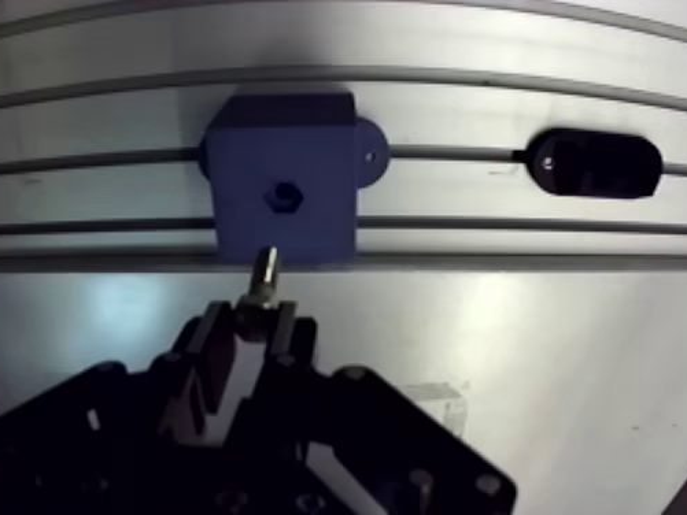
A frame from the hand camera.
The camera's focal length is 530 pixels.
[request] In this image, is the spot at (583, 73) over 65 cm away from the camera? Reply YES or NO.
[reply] NO
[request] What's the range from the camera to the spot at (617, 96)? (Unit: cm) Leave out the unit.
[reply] 31
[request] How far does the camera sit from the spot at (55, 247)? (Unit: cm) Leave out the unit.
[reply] 36
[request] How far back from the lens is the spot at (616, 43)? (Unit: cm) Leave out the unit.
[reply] 28
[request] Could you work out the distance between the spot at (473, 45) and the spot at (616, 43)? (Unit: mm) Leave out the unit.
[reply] 98
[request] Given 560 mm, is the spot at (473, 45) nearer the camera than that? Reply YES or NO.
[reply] YES
